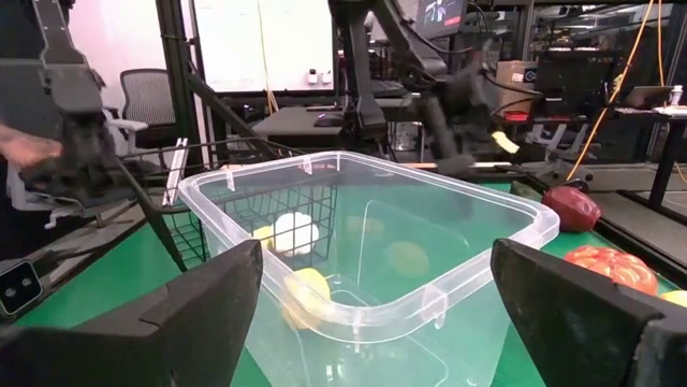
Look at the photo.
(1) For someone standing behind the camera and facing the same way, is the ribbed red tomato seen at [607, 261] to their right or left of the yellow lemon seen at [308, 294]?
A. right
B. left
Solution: A
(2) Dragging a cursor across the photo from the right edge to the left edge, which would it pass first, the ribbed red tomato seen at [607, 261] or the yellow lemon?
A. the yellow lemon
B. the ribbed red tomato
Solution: B
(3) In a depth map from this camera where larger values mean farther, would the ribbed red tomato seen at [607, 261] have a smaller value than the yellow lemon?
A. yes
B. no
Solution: B
